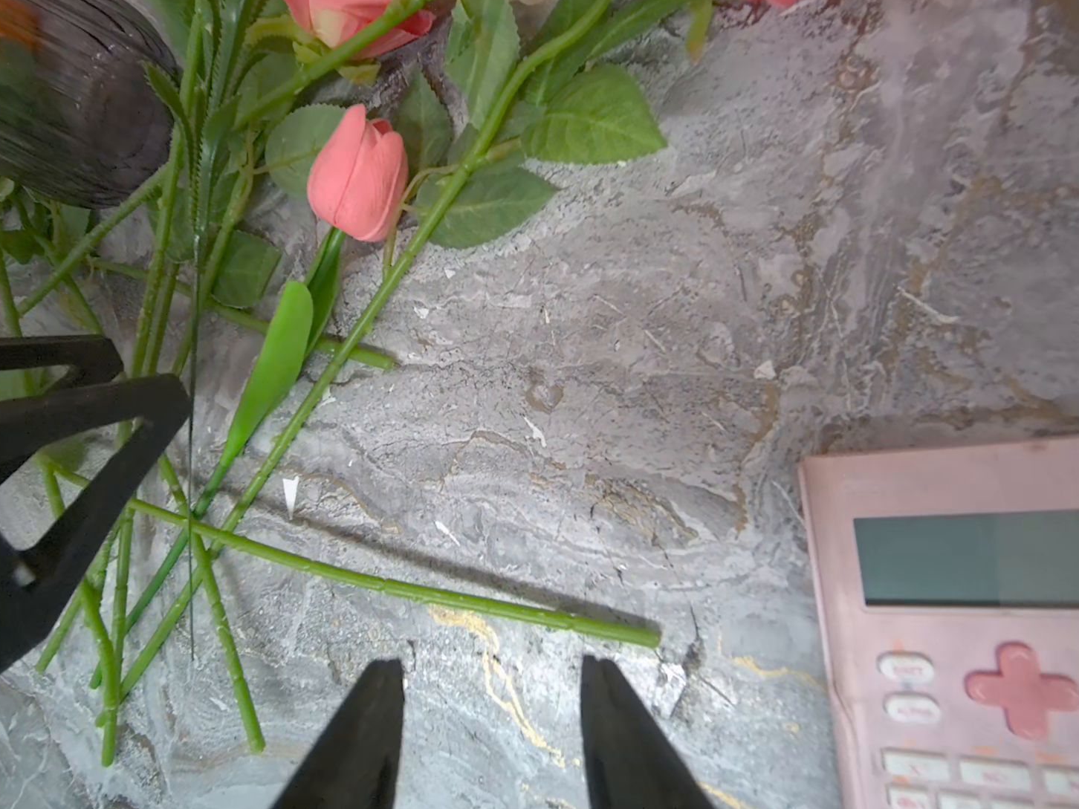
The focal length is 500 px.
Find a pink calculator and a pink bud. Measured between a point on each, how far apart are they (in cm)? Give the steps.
Pink calculator: at (1011, 566), depth ≈ 13.0 cm
Pink bud: at (357, 173), depth ≈ 19.1 cm
Gap in the image plane ≈ 22.4 cm
Depth gap = 19.1 - 13.0 = 6.1 cm
Distance = sqrt(gap in the image plane^2 + depth gap^2) = sqrt(22.4^2 + 6.1^2) = 23.2 cm
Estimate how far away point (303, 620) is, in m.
0.239
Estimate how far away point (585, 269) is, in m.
0.190
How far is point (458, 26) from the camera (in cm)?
17.5
